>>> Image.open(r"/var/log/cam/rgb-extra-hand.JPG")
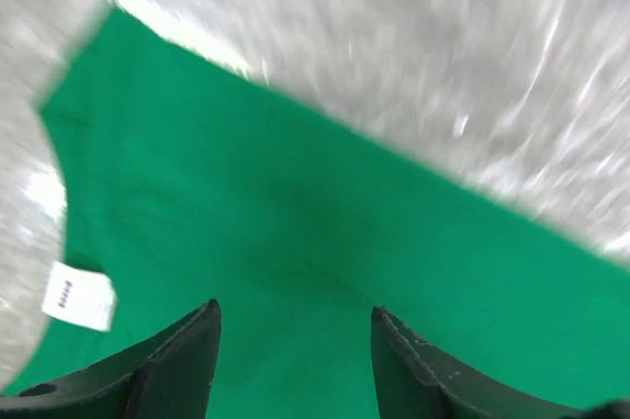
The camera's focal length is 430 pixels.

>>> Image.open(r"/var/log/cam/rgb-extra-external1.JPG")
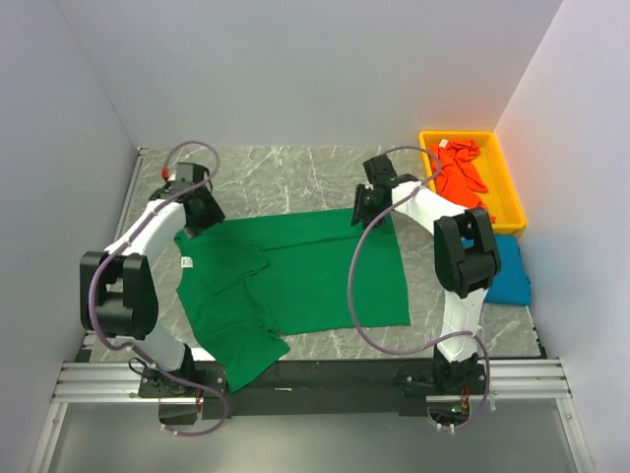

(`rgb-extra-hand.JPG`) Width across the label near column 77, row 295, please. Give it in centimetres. About 3.5 centimetres
